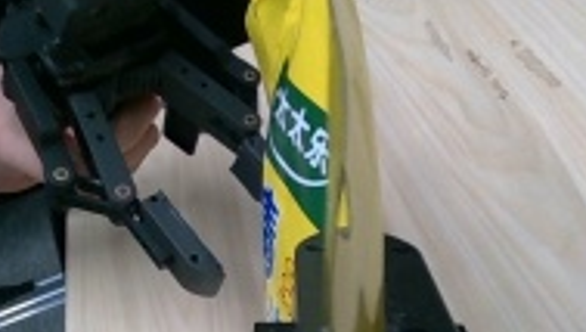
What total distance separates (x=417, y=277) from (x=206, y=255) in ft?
0.497

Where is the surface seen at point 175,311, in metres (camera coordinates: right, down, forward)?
(-0.060, 0.074, 0.335)

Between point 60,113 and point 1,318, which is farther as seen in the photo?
point 1,318

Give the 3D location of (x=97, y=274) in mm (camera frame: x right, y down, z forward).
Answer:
(-110, 61, 374)

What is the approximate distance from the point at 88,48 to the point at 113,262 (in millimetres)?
149

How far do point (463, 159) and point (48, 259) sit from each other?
1.255 m

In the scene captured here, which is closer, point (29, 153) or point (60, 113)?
point (60, 113)

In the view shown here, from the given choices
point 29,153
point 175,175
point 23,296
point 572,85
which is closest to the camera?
point 29,153

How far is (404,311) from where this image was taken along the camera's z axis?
82 mm

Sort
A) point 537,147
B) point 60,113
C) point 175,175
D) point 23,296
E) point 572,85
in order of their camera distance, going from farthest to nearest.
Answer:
point 23,296 > point 175,175 > point 572,85 > point 537,147 > point 60,113

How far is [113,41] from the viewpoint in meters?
0.272

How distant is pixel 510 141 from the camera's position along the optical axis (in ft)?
1.127

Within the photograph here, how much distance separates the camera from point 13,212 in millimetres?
1579

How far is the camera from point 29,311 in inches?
53.16

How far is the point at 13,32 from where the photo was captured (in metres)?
0.261

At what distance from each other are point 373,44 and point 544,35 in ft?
0.339

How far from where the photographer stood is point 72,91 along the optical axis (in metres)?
0.261

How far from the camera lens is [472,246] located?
305 millimetres

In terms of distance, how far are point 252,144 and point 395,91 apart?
155 millimetres

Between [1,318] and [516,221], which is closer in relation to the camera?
[516,221]

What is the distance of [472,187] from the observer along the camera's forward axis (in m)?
0.330

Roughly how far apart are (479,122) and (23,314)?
122.9cm

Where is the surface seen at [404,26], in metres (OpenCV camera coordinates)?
(0.071, -0.089, 0.445)
